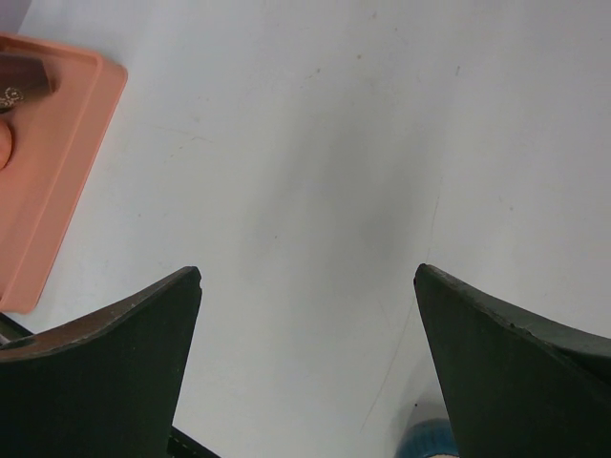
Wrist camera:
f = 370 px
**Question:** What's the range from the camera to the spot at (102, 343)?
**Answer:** roughly 8.0 centimetres

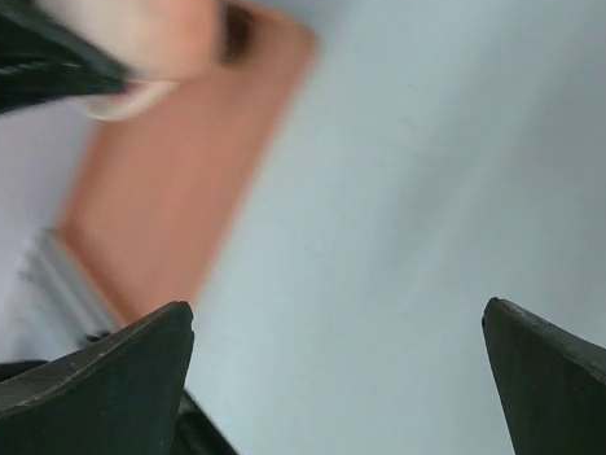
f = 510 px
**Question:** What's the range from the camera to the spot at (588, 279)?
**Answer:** roughly 30.5 centimetres

